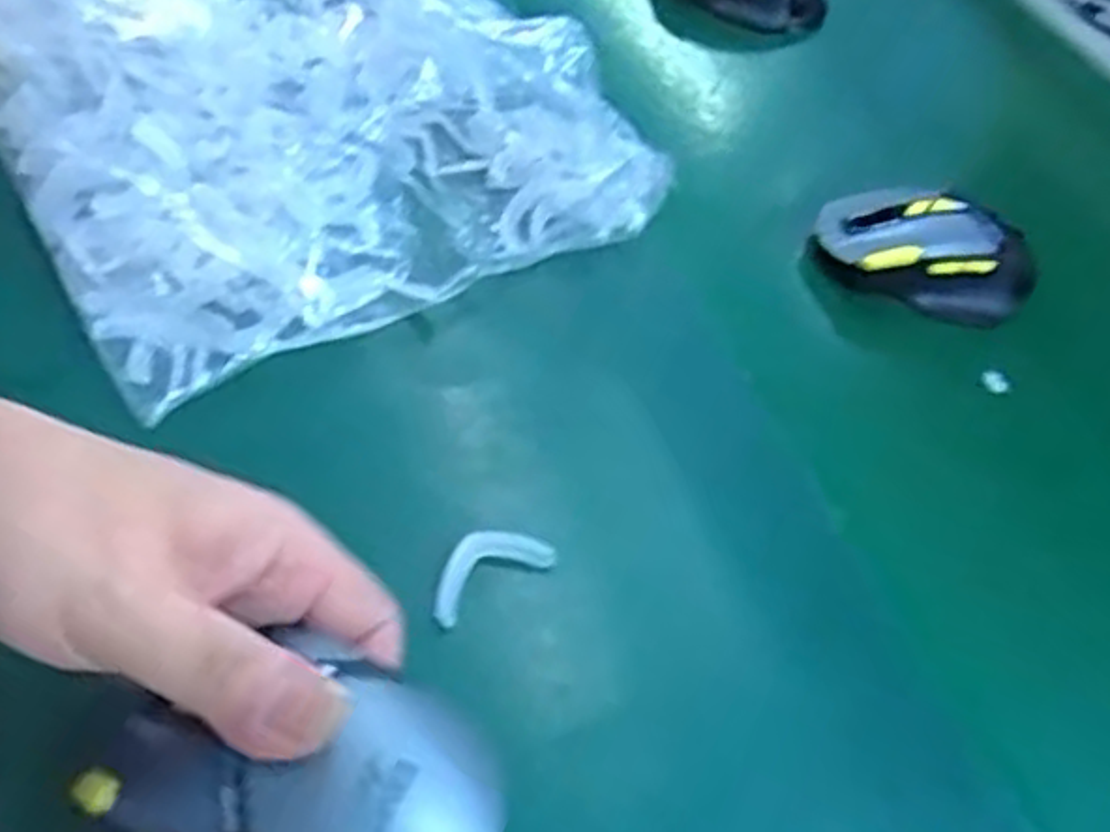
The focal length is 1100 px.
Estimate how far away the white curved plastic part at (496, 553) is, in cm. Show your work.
Edge pixels: (433, 618), (552, 546)
True size ≈ 4.9 cm
Size in pixels = √((552 − 433)² + (618 − 546)²) = 139 px
Depth = focal length × true size ÷ size in pixels = 1100 × 4.9 ÷ 139 = 38.8 cm
